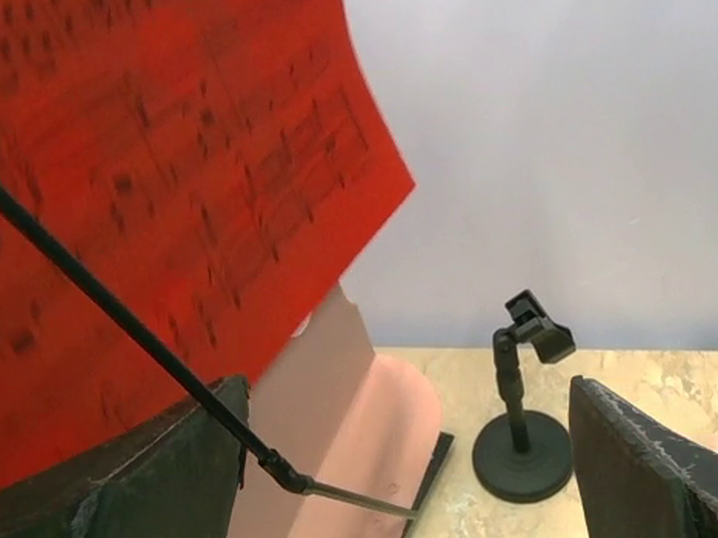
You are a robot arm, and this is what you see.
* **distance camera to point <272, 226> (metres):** 0.199
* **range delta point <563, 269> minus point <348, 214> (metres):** 0.513
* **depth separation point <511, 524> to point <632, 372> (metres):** 0.098
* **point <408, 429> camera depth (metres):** 0.240
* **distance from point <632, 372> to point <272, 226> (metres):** 0.652
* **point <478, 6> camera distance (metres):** 0.580
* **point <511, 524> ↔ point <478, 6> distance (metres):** 0.493
